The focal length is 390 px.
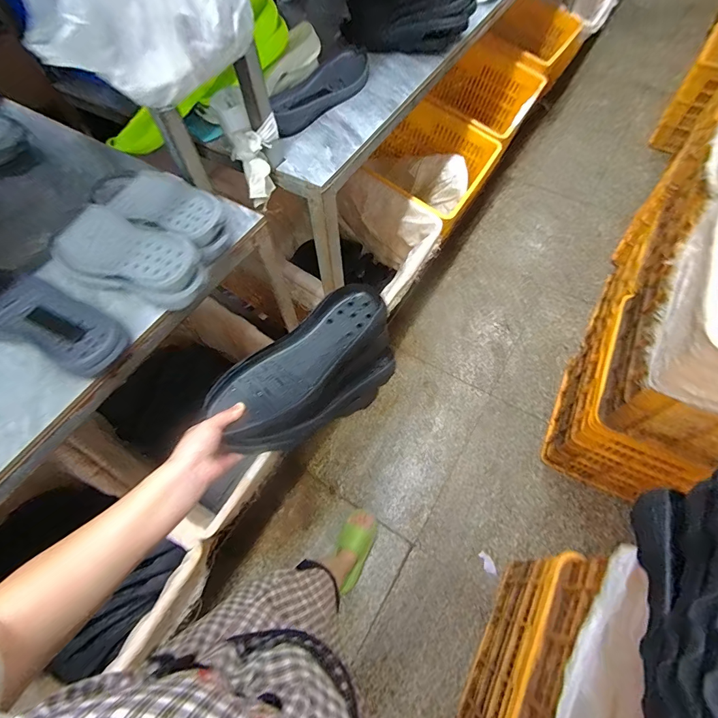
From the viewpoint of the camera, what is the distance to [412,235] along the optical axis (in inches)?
51.77

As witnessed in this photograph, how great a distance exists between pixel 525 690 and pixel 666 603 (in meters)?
0.617

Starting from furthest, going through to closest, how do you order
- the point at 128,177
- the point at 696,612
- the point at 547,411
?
the point at 547,411 > the point at 128,177 > the point at 696,612

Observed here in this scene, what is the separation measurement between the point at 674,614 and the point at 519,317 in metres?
1.451

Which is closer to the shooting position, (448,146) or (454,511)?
(454,511)

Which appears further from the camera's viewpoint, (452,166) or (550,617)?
(452,166)

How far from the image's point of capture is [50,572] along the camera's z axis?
1.185 feet

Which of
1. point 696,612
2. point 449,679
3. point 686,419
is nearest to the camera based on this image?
point 696,612

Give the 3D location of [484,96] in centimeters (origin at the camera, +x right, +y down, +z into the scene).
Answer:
(56.7, -118.5, 175.5)

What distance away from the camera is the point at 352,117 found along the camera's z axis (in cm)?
79.1

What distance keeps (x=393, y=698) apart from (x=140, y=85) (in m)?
1.435

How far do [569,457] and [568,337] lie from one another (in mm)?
565

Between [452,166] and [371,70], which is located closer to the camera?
[371,70]

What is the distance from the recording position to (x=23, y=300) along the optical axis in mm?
585

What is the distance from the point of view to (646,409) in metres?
0.881

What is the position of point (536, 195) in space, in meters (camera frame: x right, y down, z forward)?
(0.941, -0.868, 2.066)

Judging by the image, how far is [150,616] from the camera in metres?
0.788

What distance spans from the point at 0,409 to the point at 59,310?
15.3cm

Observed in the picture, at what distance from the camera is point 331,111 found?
793 mm

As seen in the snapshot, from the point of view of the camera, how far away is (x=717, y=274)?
28.50 inches

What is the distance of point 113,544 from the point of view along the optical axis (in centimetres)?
39.1

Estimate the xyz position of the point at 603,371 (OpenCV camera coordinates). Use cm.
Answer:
(71.3, 3.5, 113.5)

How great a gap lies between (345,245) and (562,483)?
1.170m
